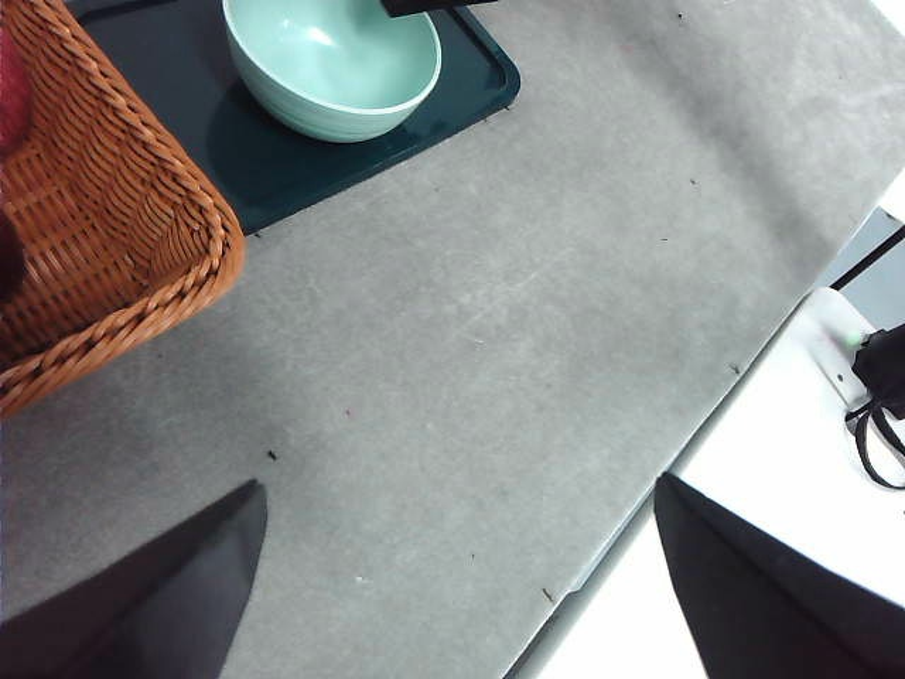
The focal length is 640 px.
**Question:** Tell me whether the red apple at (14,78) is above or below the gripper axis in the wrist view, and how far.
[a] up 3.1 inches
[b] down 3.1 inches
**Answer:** a

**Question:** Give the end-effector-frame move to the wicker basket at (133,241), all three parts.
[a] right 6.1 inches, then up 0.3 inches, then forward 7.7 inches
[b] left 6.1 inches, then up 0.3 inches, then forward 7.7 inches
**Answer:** b

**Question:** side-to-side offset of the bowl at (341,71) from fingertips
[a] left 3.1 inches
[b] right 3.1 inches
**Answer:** a

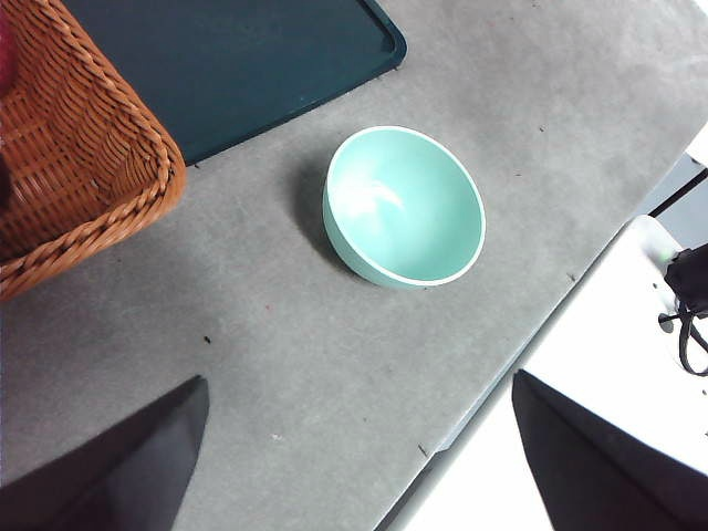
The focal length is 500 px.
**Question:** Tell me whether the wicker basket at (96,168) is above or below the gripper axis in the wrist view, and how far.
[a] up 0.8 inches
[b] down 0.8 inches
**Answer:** a

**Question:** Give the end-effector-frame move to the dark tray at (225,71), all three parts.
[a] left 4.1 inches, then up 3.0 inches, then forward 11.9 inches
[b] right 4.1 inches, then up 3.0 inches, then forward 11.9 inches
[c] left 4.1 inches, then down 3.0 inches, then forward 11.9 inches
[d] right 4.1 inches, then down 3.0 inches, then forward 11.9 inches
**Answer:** a

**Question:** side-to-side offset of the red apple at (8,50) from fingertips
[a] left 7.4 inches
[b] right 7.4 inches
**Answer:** a

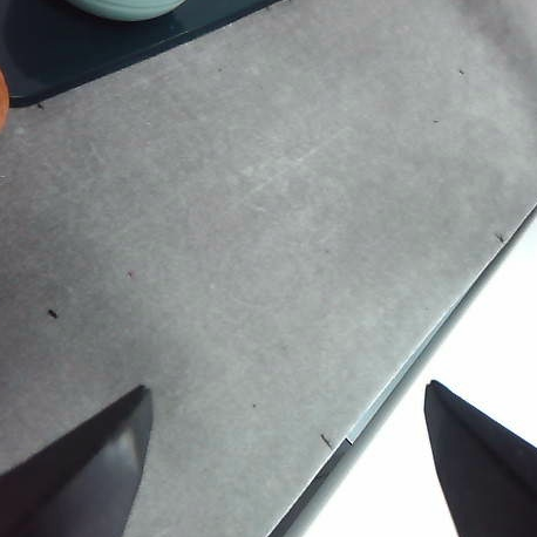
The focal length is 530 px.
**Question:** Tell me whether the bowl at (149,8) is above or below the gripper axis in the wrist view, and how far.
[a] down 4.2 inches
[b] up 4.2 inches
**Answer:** b

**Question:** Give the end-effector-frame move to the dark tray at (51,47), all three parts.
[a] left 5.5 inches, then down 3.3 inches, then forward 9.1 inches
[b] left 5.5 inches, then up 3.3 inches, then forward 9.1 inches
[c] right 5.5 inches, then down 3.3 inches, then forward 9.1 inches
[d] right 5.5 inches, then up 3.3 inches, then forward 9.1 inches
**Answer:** b

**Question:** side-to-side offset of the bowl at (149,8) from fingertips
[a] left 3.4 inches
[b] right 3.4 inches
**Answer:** a

